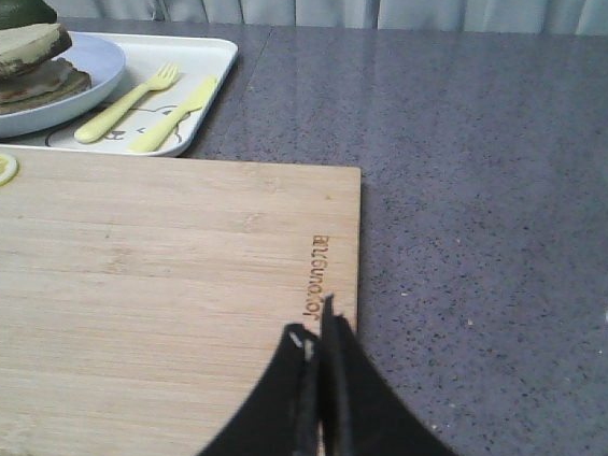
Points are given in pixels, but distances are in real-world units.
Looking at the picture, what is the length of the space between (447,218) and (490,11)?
0.422 m

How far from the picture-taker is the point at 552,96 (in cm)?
53.7

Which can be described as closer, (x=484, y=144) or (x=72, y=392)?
(x=72, y=392)

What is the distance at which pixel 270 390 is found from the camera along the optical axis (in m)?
0.085

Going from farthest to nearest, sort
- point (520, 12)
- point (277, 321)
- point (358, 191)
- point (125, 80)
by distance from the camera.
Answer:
point (520, 12), point (125, 80), point (358, 191), point (277, 321)

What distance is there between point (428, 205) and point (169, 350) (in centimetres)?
21.5

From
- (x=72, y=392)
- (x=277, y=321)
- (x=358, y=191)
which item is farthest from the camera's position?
(x=358, y=191)

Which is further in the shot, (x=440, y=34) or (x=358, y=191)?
(x=440, y=34)

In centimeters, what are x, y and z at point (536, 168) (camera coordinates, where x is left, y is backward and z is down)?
(-18.9, -43.1, -4.9)

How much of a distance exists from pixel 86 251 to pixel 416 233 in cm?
21.3

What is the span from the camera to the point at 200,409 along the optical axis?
24.2cm

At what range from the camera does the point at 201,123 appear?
49.0cm

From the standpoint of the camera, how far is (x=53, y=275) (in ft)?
1.013

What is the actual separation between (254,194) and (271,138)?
0.110 m

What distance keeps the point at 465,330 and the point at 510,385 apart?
3.8 centimetres

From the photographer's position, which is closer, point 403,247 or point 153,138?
point 403,247

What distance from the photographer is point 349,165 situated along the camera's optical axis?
1.424 ft

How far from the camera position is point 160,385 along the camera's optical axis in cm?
25.2

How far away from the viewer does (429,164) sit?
435 mm

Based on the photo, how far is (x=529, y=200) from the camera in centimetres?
39.6

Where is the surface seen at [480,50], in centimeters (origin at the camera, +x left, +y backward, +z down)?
(-21.3, -63.6, -21.5)

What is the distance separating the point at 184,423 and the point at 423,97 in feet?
1.335

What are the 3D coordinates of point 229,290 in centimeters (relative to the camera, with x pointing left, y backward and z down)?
(4.2, -29.9, 3.5)
